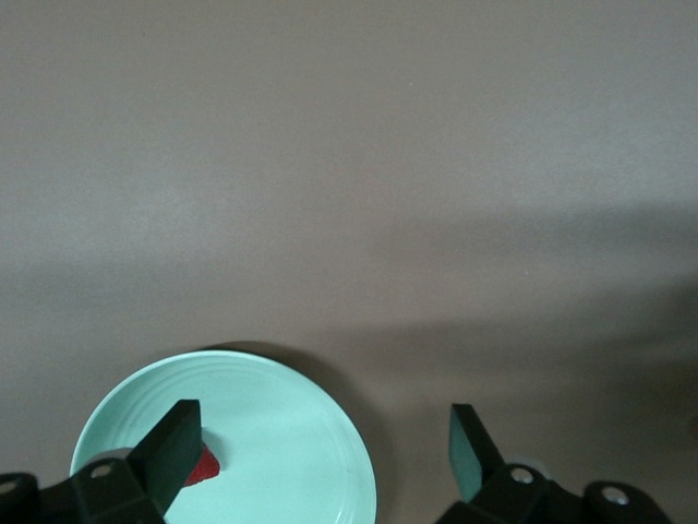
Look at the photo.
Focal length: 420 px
Q1. Any plate in view? Yes or no?
A1. yes

Q2. In this picture, how far from the camera is the point at (336, 282)? [metres] A rough figure will do.
A2. 0.28 m

Q3. How far does the camera sit from the point at (343, 259)? [metres] A rough figure will do.
A3. 0.28 m

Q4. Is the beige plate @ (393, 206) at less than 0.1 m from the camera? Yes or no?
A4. no beige plate in view

